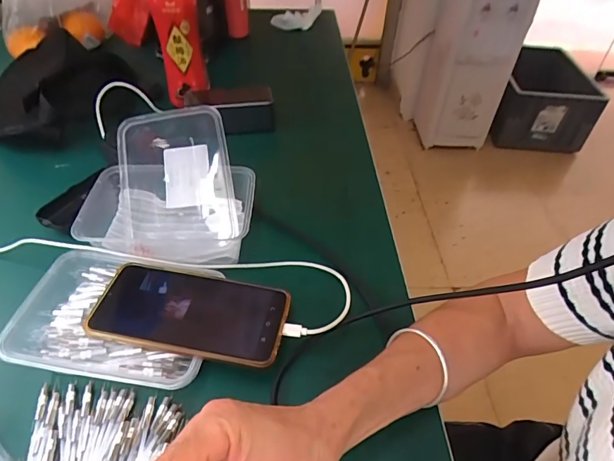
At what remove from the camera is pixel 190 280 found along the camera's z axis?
388mm

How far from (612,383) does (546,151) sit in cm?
200.4

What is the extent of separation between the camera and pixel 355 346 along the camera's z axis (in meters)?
0.397

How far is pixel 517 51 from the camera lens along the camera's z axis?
1.608 metres

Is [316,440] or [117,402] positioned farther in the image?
[117,402]

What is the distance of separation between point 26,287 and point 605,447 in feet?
1.730

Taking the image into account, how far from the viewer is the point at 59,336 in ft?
1.200

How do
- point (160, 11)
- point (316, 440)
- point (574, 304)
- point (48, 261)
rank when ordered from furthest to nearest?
point (160, 11)
point (48, 261)
point (574, 304)
point (316, 440)

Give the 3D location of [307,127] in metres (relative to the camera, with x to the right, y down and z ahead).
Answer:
(0.001, -0.169, 0.679)

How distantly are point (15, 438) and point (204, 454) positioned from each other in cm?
27.0

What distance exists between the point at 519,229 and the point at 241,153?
4.617 feet

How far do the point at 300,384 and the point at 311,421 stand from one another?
0.130 m

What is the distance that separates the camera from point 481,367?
347mm

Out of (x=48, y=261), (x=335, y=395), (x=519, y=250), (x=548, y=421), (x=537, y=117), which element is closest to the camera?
(x=335, y=395)

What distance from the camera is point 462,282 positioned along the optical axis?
4.503ft

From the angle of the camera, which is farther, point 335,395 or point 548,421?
point 548,421

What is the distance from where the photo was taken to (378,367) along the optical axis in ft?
0.983

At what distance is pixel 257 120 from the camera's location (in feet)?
2.140

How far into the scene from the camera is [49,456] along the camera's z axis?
30.9 cm

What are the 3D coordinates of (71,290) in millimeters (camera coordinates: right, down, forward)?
(-235, 60, 415)

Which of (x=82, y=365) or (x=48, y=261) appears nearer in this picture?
(x=82, y=365)

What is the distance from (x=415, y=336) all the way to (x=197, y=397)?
0.190 metres

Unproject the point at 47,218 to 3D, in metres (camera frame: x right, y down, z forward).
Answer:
(-0.296, -0.014, 0.476)
